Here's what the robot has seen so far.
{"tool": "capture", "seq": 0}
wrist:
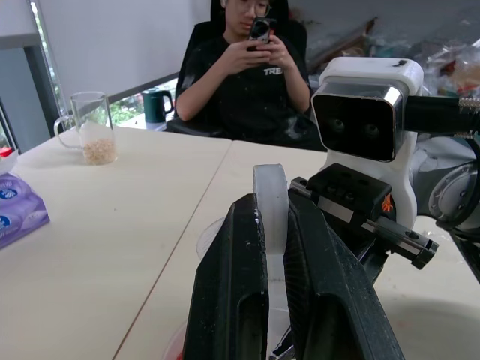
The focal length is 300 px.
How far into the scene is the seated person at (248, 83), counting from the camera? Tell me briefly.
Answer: Looks like 96.6 cm.
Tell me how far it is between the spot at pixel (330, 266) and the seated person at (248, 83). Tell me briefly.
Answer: Approximately 96.5 cm.
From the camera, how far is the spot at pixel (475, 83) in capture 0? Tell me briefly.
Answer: Somewhere near 122.6 cm.
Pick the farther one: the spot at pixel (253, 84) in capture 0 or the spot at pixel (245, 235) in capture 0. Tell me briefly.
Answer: That's the spot at pixel (253, 84) in capture 0.
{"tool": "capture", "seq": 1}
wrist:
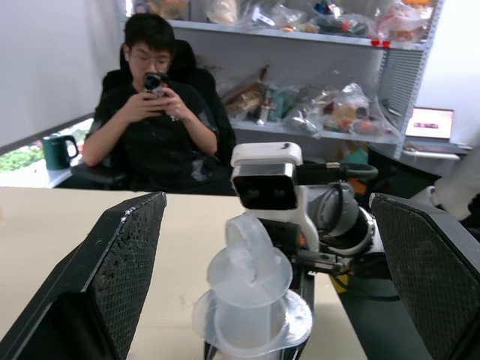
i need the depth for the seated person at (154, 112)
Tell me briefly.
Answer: Around 91.6 cm.
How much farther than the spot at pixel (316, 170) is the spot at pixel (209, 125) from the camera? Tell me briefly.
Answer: 81.3 cm farther.
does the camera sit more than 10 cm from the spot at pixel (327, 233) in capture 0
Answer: No
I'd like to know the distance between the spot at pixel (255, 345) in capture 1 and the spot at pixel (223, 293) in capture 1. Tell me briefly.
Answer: Roughly 3.3 cm.
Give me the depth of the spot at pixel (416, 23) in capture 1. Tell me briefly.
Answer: That's 130.4 cm.
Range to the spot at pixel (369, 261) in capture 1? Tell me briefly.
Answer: Approximately 35.7 cm.
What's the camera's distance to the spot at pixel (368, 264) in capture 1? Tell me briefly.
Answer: About 35.8 cm.
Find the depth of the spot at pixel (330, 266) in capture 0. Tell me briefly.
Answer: Roughly 6.3 cm from the viewpoint.
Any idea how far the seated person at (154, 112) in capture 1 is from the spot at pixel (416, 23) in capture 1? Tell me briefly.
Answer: I get 123.1 cm.
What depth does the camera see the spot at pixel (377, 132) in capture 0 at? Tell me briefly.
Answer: About 13.5 cm from the camera.
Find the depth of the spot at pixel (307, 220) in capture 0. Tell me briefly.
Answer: Estimated at 7.8 cm.
